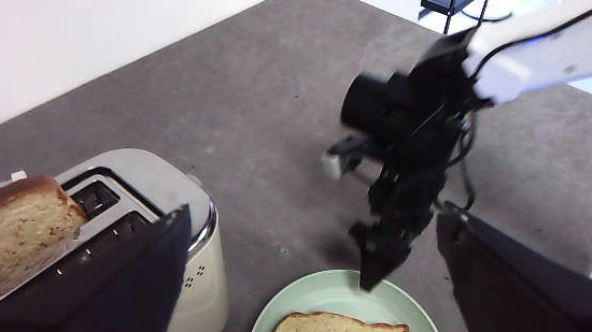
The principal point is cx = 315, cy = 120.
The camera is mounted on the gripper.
**Give the toaster's location relative to the fingertip point as (x, y, z) in cm; axes follow the camera with x right, y up, z forward.**
(-17.1, -3.5, 30.9)

